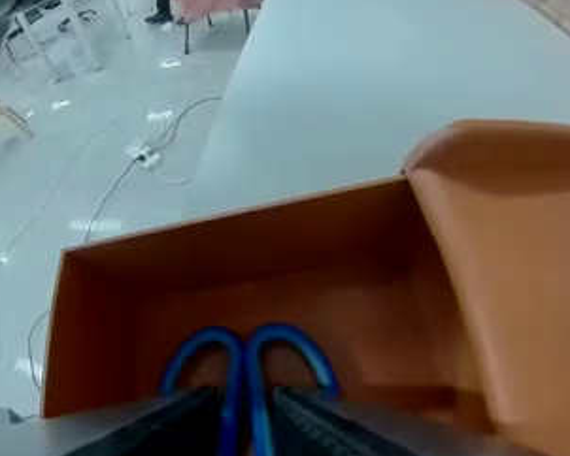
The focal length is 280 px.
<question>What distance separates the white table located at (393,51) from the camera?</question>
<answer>Roughly 28.6 centimeters from the viewpoint.</answer>
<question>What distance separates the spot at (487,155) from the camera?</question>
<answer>Roughly 8.3 centimeters from the viewpoint.</answer>
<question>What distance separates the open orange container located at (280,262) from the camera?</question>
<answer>Roughly 12.5 centimeters from the viewpoint.</answer>
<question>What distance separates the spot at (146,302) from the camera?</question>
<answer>Roughly 12.9 centimeters from the viewpoint.</answer>
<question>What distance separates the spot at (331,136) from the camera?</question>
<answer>Roughly 21.0 centimeters from the viewpoint.</answer>
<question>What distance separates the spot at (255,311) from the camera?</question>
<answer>Roughly 12.7 centimeters from the viewpoint.</answer>
